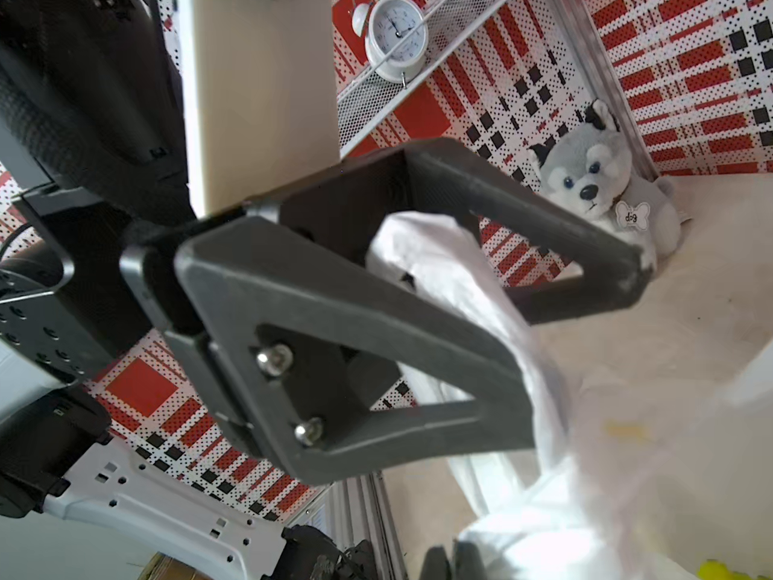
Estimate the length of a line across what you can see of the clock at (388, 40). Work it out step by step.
Actual size ≈ 7.8 cm
Edge pixels: (366, 52), (422, 24)
Size in the image = √((422 − 366)² + (52 − 24)²) = 63 px
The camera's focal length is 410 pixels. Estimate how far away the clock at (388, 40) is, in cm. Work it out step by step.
Depth = focal length × actual size / size in the image = 410 × 7.8 / 63 = 50.8 cm
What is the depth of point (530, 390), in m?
0.079
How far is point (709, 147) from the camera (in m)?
0.654
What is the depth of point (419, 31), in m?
0.517
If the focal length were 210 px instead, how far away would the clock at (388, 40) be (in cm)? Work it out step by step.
Depth = focal length × actual size / size in the image = 210 × 7.8 / 63 = 26.0 cm
